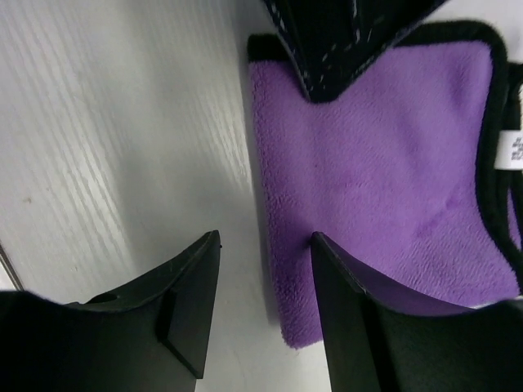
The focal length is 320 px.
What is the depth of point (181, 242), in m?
0.150
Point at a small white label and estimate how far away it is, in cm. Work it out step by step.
Pixel: (509, 158)
Edge pixels: (508, 131), (508, 169)
Span in pixels = 169 - 131 = 38 px
Physical span ~ 2.1 cm
Distance from the camera = focal length * physical span / span in pixels = 320 * 2.1 / 38 = 17.7 cm
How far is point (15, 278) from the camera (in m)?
0.131
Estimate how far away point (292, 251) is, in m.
0.157
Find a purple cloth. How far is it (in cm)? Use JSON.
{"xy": [371, 169], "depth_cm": 15.9}
